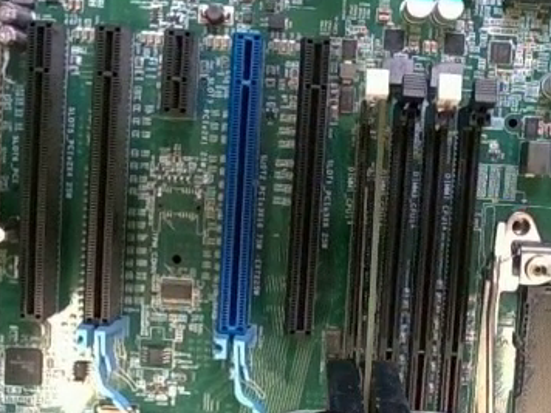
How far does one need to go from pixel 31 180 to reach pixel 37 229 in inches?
0.58

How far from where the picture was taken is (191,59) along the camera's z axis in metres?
0.18

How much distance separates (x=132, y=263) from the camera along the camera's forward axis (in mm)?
192

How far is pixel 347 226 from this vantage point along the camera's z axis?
18.8 cm

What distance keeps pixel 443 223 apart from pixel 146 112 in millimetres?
98

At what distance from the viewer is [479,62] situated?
7.25 inches

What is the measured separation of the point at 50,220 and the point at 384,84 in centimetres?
10.7

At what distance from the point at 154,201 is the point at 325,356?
0.07m

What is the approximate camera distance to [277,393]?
0.631ft

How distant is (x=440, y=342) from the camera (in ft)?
0.61

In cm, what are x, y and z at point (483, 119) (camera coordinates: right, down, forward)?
(6.0, -2.5, 17.2)

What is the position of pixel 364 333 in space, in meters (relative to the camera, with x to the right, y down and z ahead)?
(0.028, 0.040, 0.189)

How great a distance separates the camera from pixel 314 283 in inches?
7.29

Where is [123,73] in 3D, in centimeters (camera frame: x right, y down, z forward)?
(-4.5, -3.9, 18.2)

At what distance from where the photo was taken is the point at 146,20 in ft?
0.62

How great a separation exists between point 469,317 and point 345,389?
0.07 metres

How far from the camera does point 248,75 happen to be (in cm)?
18.1

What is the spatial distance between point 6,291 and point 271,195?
88mm
